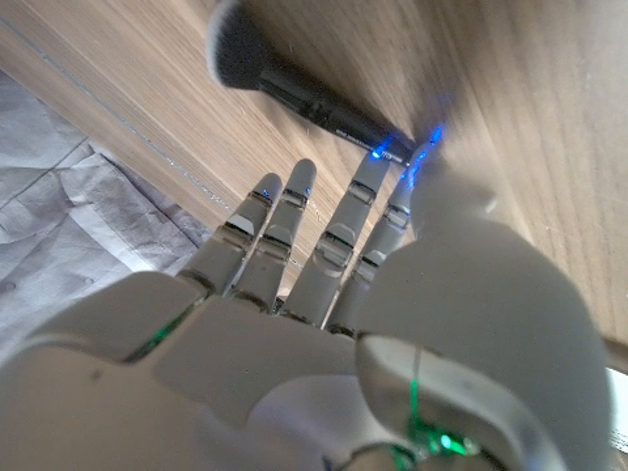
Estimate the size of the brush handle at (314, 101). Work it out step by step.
Physical size ≈ 7.9 cm
Endpoints: (263, 69), (408, 160)
Size in the image = √((408 − 263)² + (160 − 69)²) = 171 px
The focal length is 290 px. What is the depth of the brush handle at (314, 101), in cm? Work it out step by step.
Depth = focal length × physical size / size in the image = 290 × 7.9 / 171 = 13.4 cm
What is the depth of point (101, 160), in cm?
54.5
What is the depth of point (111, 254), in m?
0.559
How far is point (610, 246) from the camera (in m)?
0.129
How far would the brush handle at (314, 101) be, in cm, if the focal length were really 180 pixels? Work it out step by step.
Depth = focal length × physical size / size in the image = 180 × 7.9 / 171 = 8.3 cm
